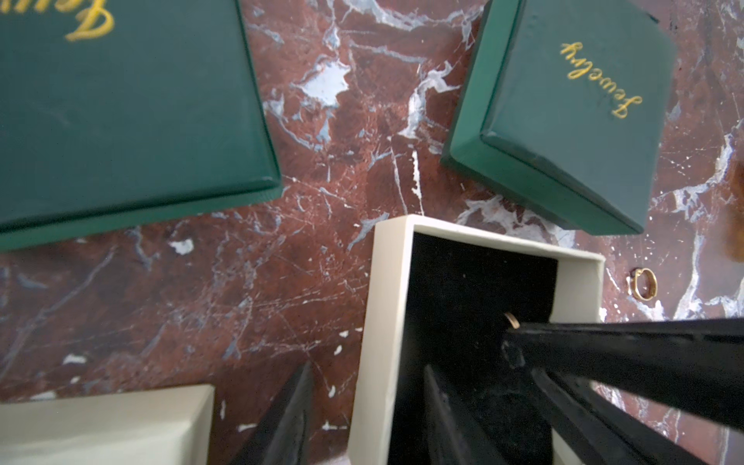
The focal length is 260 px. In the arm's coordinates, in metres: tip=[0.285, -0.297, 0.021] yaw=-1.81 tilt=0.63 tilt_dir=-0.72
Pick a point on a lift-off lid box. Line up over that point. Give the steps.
Lift-off lid box: at (386, 302)
Where the gripper would land: (370, 379)
Gap right in the image ≈ 0.002 m
Gap up in the image ≈ 0.028 m
Image right, in the arm's axes = (cos(yaw), sin(yaw)) = (cos(-1.81), sin(-1.81)) = (-0.237, -0.972)
Image up, in the arm's axes = (-sin(yaw), cos(yaw)) = (0.972, -0.237)
Move = gap right × image right + gap up × image up = 0.002 × (-0.237, -0.972) + 0.028 × (0.972, -0.237) = (0.027, -0.009) m
Target = tip + move = (0.285, -0.297) + (0.027, -0.009) = (0.312, -0.306) m
Distance to move = √(0.027² + (-0.009)²) = 0.028 m
Lined up before the move (within 0.02 m)? 0.028 ≥ 0.02, so no
